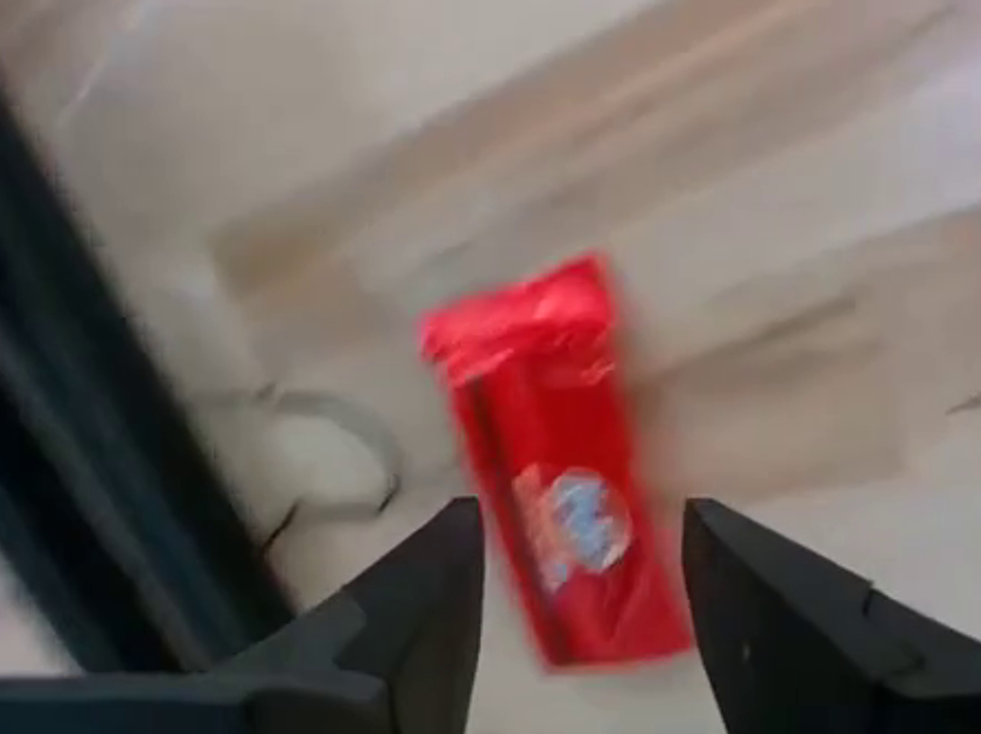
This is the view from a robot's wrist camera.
Pick the item nearer the photo's right edge: the red-wrapped candy @ 556,490 or the black frame rail @ 54,444?

the red-wrapped candy

Relative to the black frame rail @ 54,444, which way, right or left in the camera view, is the gripper's sideways misalignment?

right

